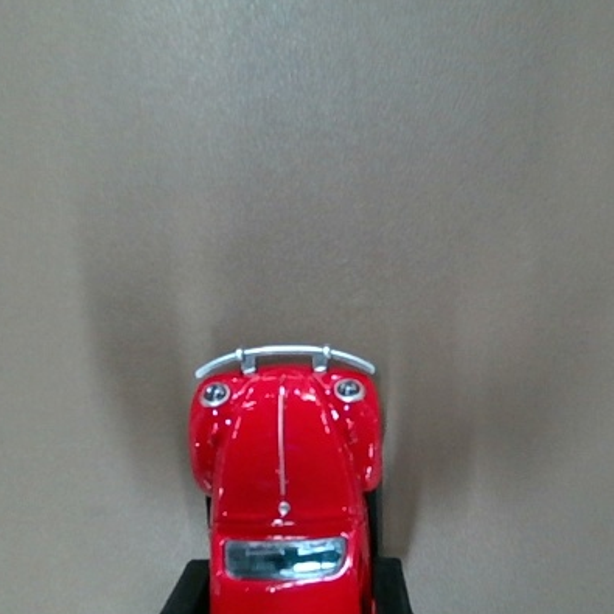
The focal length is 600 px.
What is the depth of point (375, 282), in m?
0.147
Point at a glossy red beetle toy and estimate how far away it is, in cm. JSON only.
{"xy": [285, 434], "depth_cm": 13.3}
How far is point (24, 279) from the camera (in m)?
0.148
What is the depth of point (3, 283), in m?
0.149
